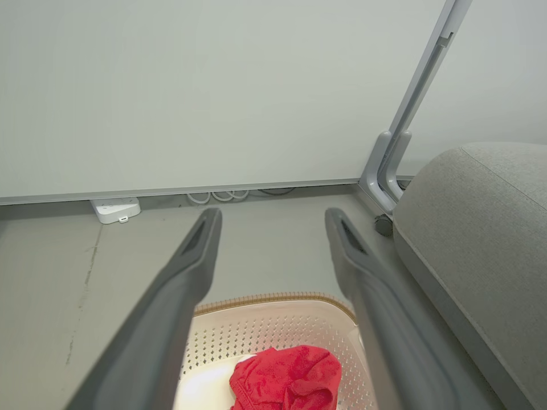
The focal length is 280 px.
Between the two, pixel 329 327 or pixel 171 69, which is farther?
pixel 171 69

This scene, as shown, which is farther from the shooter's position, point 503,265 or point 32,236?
point 32,236

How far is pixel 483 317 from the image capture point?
1.452ft

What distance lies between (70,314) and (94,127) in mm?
345

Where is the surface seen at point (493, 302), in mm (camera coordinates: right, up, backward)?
(350, -155, -425)

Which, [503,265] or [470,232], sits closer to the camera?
[503,265]

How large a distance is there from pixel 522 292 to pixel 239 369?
43.3 centimetres

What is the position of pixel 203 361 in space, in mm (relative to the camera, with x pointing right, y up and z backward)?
(-109, -246, -443)

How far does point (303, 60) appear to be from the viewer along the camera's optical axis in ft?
1.841

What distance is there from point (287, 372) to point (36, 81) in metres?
0.618

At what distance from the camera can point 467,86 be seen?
2.421ft

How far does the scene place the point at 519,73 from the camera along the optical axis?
75.4 cm

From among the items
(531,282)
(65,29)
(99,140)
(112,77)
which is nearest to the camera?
(531,282)

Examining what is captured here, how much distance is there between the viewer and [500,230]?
0.419m

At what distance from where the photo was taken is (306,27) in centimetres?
52.0

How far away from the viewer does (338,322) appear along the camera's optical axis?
42.3 cm

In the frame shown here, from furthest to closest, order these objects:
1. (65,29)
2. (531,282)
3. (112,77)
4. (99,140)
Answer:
(99,140) → (112,77) → (65,29) → (531,282)

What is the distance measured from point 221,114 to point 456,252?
53.1cm

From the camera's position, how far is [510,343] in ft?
1.316

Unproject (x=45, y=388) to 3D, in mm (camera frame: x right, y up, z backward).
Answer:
(-335, -271, -406)

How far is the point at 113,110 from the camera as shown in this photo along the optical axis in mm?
522

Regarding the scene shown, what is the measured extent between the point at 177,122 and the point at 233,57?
0.173m

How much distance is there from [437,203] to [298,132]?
346 millimetres
